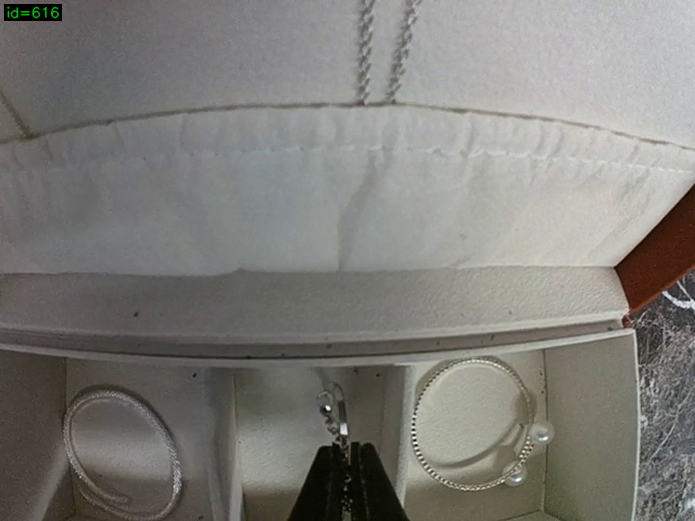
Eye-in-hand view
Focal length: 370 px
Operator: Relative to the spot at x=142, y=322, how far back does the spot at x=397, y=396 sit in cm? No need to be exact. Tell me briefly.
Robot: Looks like 3 cm.
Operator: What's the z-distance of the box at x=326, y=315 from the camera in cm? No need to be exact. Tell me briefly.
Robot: Looks like 9 cm.
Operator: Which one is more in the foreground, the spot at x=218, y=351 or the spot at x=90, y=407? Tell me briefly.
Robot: The spot at x=218, y=351 is closest.
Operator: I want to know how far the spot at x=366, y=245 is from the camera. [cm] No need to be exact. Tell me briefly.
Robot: Approximately 9 cm.
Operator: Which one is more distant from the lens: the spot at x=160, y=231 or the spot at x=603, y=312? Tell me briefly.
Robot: I'd go with the spot at x=603, y=312.
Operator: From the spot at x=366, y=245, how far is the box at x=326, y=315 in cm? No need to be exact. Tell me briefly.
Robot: It's about 2 cm.
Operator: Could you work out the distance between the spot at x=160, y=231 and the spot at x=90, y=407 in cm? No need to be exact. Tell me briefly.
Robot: It's about 11 cm.
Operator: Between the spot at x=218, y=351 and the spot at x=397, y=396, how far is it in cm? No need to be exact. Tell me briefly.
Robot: Roughly 6 cm.
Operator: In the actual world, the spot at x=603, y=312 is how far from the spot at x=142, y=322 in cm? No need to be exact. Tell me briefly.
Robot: My estimate is 14 cm.
